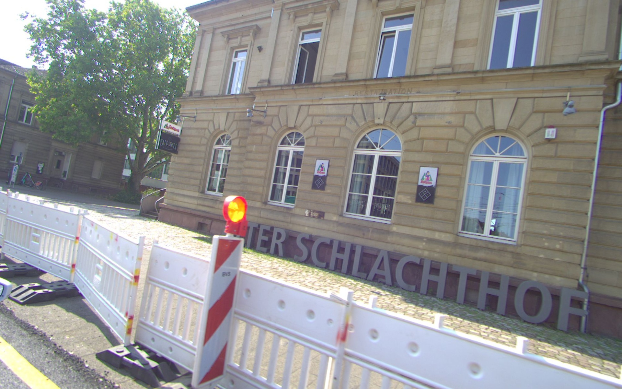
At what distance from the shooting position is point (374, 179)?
1008cm

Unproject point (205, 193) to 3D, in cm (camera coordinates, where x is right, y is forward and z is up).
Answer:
(-485, 1456, 45)

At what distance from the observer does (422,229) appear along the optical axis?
892 centimetres

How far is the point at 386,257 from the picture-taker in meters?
8.75

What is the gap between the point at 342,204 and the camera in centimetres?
1029

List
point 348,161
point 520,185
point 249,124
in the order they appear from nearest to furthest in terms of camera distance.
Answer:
point 520,185, point 348,161, point 249,124

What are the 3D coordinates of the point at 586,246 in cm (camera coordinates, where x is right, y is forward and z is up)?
(630, 734, -97)

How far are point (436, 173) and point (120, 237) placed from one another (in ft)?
30.4

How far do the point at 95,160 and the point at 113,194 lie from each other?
274 inches

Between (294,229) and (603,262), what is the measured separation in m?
8.16

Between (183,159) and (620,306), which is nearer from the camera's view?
(620,306)

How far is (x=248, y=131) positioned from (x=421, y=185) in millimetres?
7517

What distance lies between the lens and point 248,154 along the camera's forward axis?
490 inches

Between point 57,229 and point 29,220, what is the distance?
31.6 inches

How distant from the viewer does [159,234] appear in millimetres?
11468

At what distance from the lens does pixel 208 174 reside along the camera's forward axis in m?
14.5

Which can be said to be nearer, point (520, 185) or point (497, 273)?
point (497, 273)

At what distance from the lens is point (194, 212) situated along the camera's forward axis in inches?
559

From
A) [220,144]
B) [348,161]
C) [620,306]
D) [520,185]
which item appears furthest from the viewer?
[220,144]

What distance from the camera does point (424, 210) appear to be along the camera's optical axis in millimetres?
8901

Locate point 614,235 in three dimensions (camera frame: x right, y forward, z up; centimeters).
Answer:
(687, 728, -71)

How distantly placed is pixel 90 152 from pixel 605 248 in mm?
44107

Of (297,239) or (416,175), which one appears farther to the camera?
(297,239)
